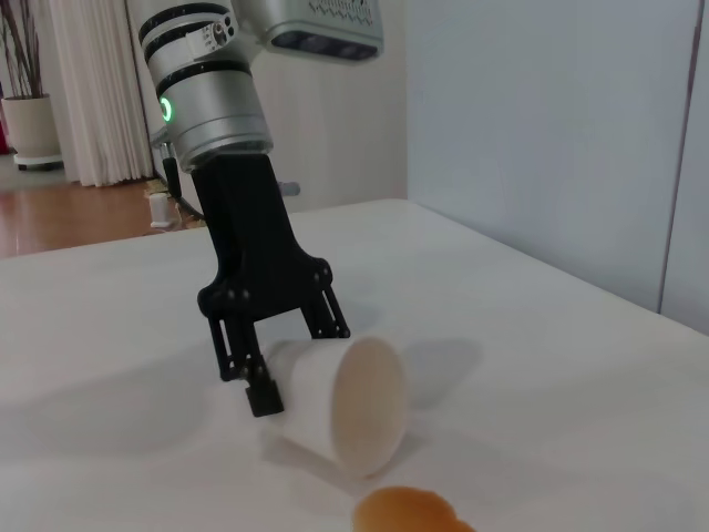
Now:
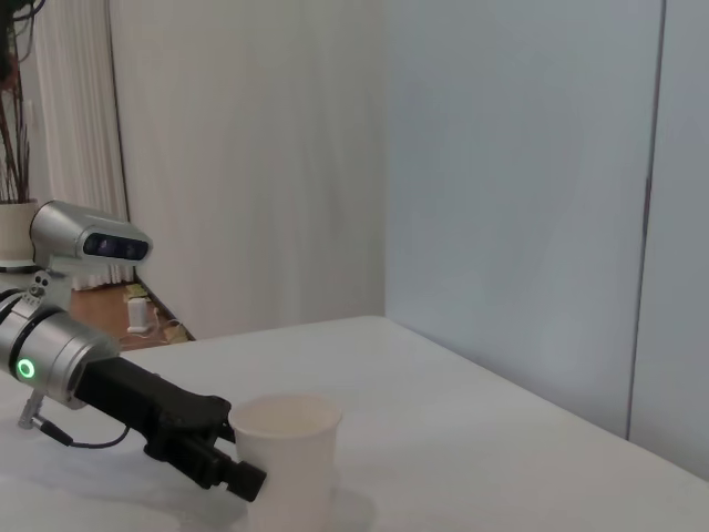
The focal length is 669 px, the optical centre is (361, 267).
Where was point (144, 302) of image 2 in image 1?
[165, 197]
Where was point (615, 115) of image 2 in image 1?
out of view
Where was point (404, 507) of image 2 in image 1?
[430, 380]
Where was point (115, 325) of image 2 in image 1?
[137, 221]
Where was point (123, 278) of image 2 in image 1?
[143, 174]
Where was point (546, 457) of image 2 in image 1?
[574, 332]
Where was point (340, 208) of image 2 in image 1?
[359, 90]
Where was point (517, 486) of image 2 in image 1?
[544, 359]
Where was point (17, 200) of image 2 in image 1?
[31, 95]
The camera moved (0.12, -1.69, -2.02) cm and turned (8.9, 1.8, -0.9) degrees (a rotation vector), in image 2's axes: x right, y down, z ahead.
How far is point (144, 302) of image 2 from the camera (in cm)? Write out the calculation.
In image 1: (165, 197)
Lens distortion: small
Without the rotation = (165, 197) rotated by (-8.9, -1.8, 0.9) degrees = (143, 298)
Shift in y = 298 - 302 = -4 px, too small to triangulate
Depth by eye ≈ 262.5 cm
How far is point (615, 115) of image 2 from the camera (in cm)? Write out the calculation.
In image 1: out of view, so can't triangulate
Depth by eye ≈ 54.7 cm
